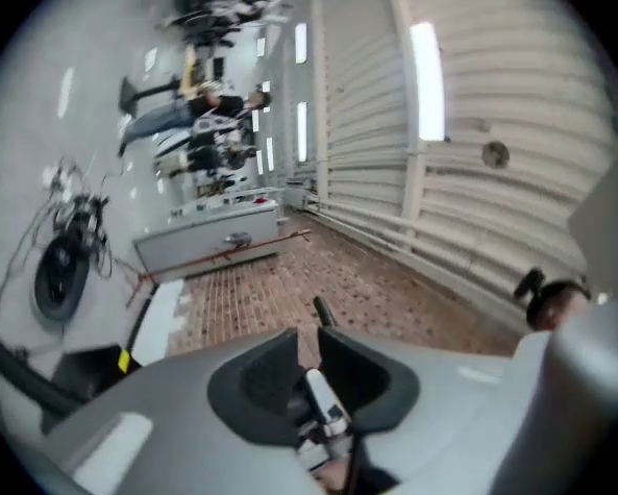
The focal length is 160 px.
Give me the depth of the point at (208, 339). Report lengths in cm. 81.9 centimeters.
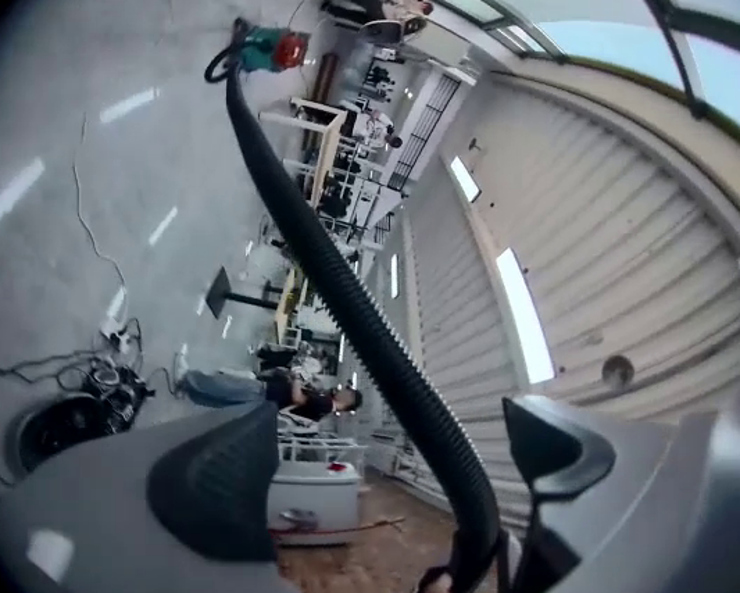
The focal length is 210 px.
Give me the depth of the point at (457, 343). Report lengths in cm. 257.4 centimeters.
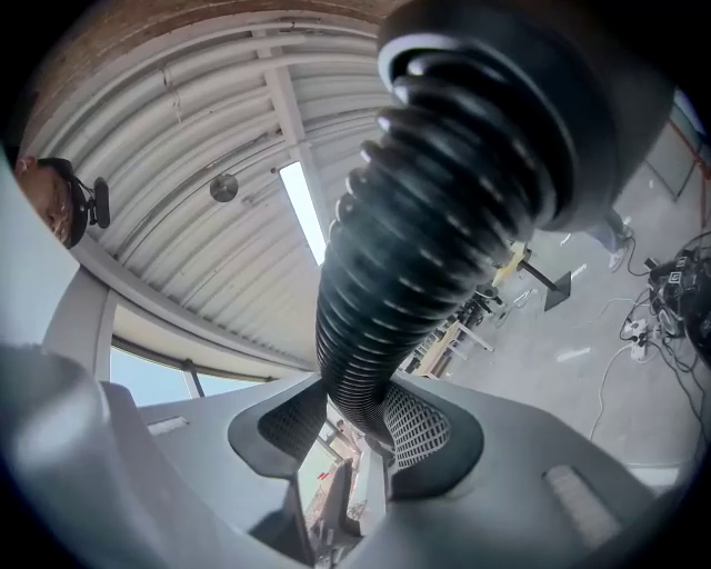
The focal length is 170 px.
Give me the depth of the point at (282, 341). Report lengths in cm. 288.7 centimeters.
